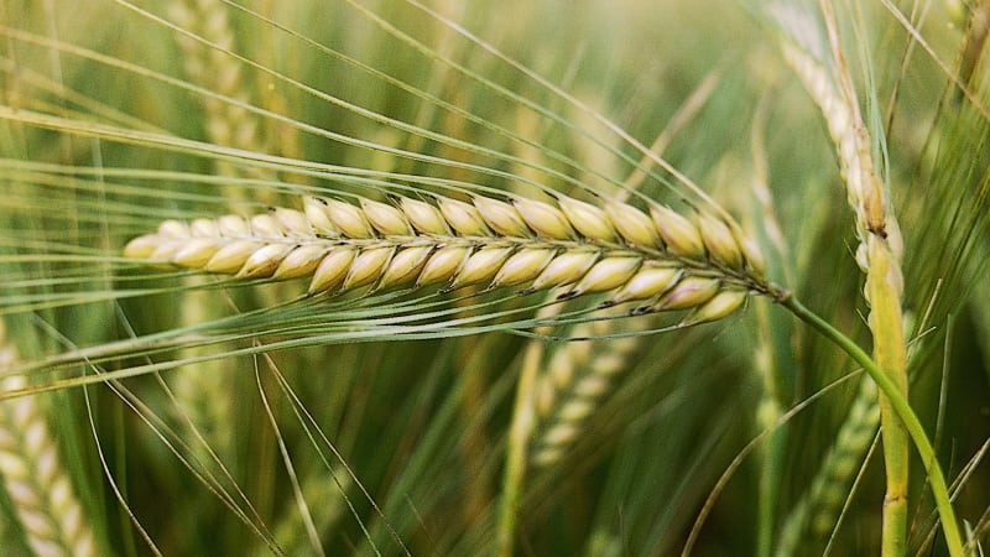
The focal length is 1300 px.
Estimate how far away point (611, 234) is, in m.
0.165
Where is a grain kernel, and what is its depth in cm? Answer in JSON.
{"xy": [524, 266], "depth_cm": 16.4}
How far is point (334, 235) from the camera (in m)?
0.170
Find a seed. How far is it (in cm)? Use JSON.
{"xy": [606, 275], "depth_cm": 16.3}
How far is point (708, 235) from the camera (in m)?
0.160
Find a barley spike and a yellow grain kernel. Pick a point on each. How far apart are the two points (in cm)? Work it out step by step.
Barley spike: at (480, 250), depth ≈ 16.8 cm
Yellow grain kernel: at (646, 284), depth ≈ 16.1 cm
Gap in the image plane ≈ 2.1 cm
Depth gap = 16.8 − 16.1 = 0.7 cm
Total distance = √(gap in the image plane² + depth gap²) = √(2.1² + 0.7²) = 2.2 cm
